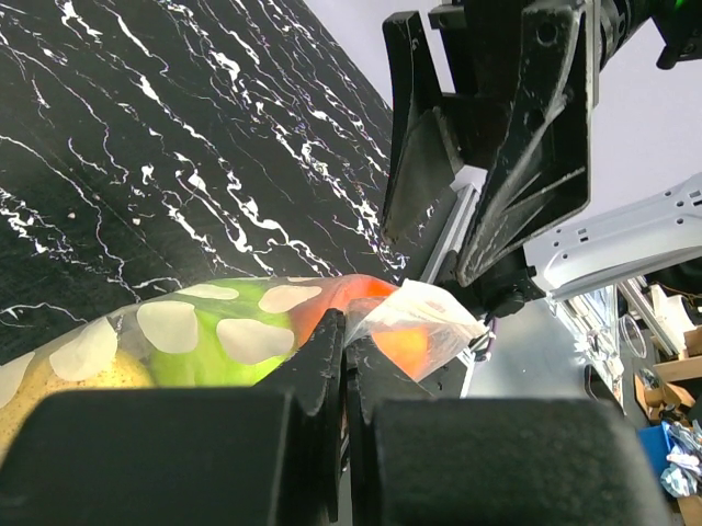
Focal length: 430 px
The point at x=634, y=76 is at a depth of 60.9 cm.
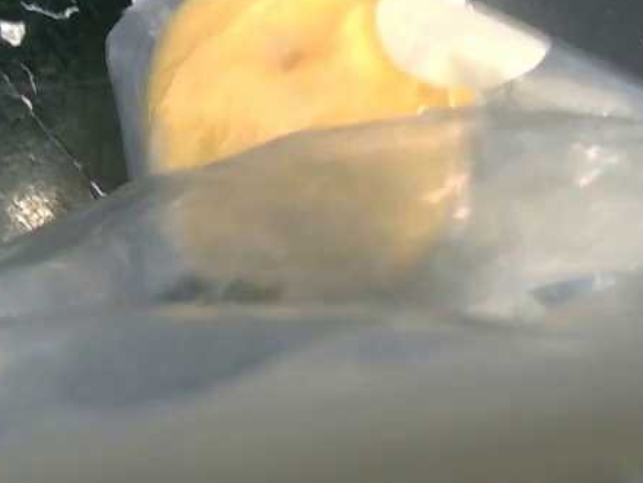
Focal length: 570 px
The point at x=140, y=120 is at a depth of 15.7 cm.
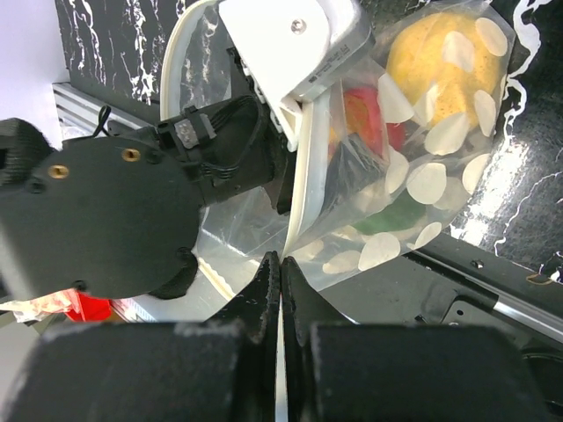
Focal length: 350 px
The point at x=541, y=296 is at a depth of 31.0 cm.
